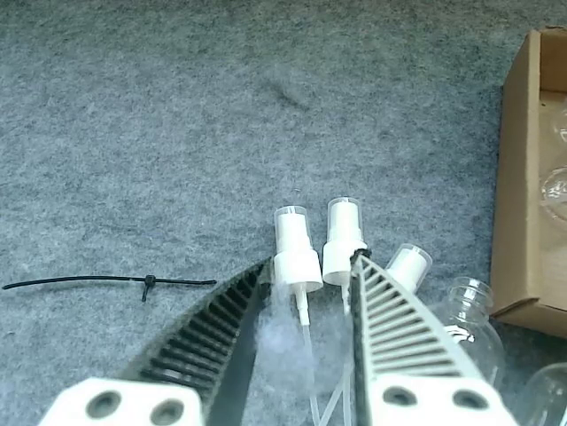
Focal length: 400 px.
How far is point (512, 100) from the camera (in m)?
0.221
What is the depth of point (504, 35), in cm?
26.6
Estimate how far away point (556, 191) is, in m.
0.215
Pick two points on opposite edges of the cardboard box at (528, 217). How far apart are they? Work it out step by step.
Physical span ~ 15.1 cm
Endpoints: (528, 35), (528, 327)
Span in pixels = 327 - 35 = 292 px
